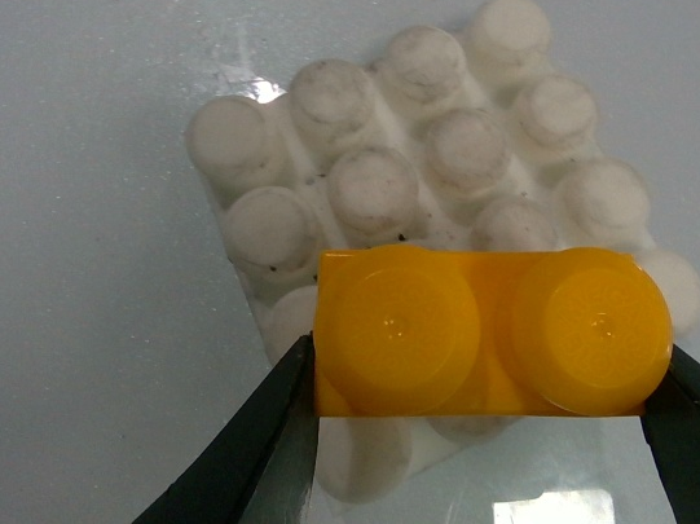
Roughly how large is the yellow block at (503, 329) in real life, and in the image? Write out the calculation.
True size ≈ 5.8 cm
Edge pixels: (314, 330), (670, 329)
Size in pixels = sqrt((670 - 314)^2 + (330 - 329)^2) = 356 px
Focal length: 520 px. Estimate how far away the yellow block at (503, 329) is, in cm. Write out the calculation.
Distance = focal length * true size / size in pixels = 520 * 5.8 / 356 = 8.5 cm
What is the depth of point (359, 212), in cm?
15.1
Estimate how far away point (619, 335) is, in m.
0.08
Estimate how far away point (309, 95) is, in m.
0.16
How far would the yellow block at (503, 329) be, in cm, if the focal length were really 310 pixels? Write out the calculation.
Distance = focal length * true size / size in pixels = 310 * 5.8 / 356 = 5.1 cm
